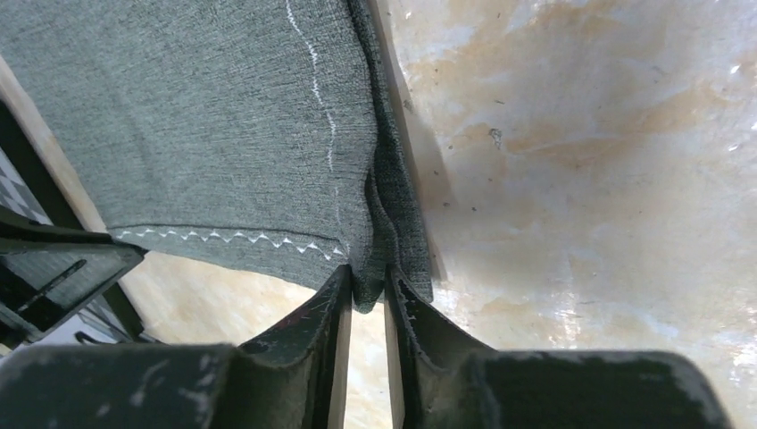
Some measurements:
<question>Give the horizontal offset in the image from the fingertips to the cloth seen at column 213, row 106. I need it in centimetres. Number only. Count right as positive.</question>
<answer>-7</answer>
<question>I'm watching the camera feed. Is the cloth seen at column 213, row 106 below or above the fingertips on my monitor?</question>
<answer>above</answer>
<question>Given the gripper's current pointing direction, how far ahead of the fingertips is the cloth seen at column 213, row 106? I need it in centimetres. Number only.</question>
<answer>7</answer>
